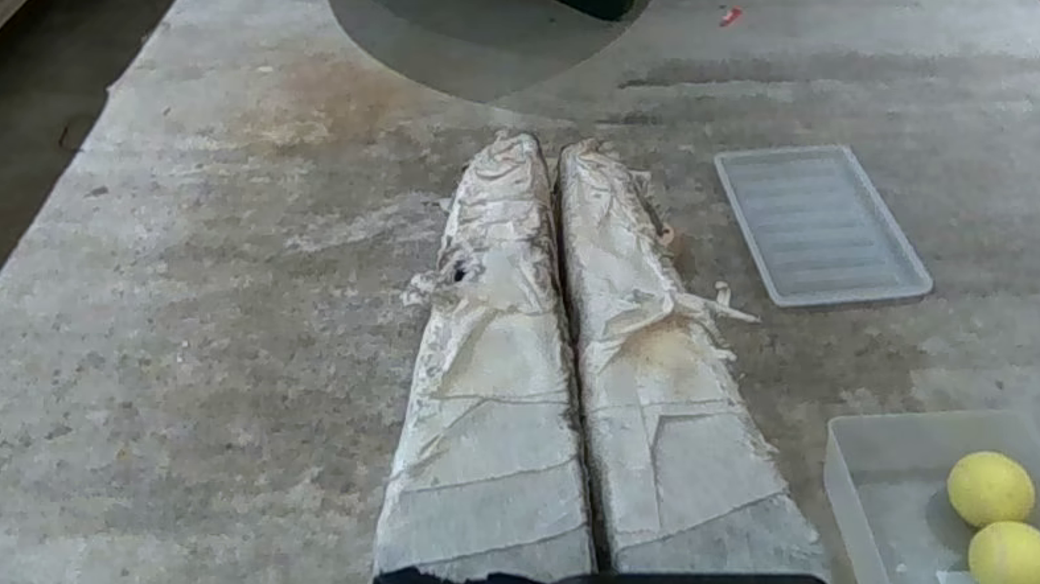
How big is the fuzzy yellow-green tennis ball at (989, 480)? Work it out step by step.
Actual size ≈ 5.9 cm
Endpoints: (984, 451), (996, 521)
Size in pixels = √((996 − 984)² + (521 − 451)²) = 71 px
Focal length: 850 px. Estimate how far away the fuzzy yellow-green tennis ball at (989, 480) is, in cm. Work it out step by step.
Depth = focal length × actual size / size in pixels = 850 × 5.9 / 71 = 70.6 cm
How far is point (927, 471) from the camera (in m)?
0.80
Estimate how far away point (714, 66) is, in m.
1.33
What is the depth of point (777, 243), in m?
1.03
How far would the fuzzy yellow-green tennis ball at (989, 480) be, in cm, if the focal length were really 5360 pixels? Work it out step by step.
Depth = focal length × actual size / size in pixels = 5360 × 5.9 / 71 = 445.4 cm
